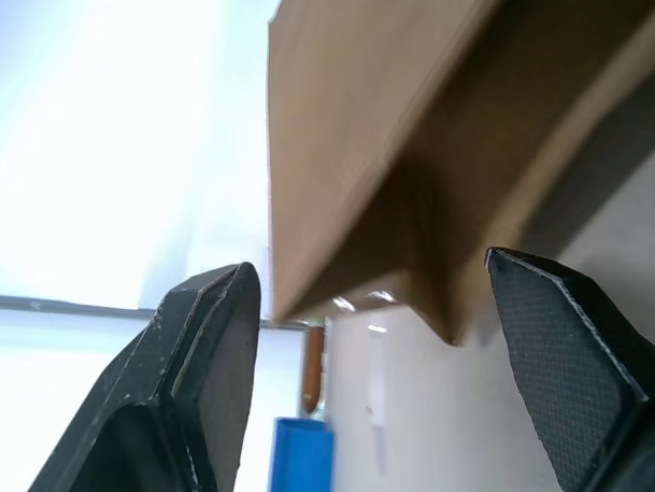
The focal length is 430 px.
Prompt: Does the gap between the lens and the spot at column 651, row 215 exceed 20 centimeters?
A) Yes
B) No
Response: B

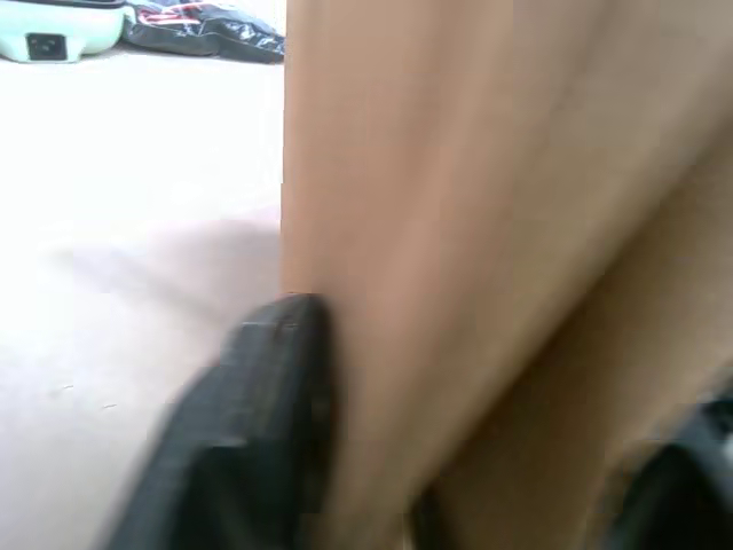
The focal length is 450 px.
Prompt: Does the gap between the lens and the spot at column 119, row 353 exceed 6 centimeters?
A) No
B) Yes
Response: B

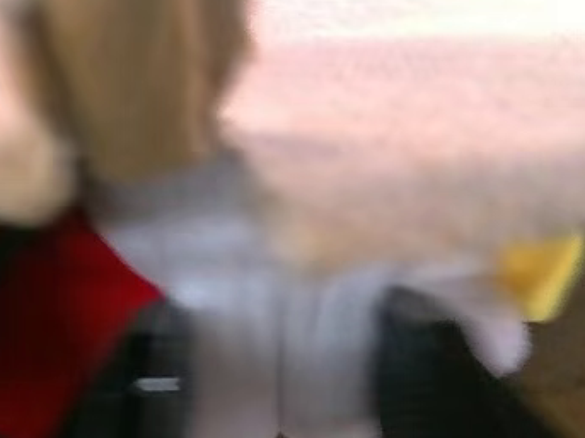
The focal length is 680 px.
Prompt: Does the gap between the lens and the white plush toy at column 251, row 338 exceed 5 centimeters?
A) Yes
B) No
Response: A

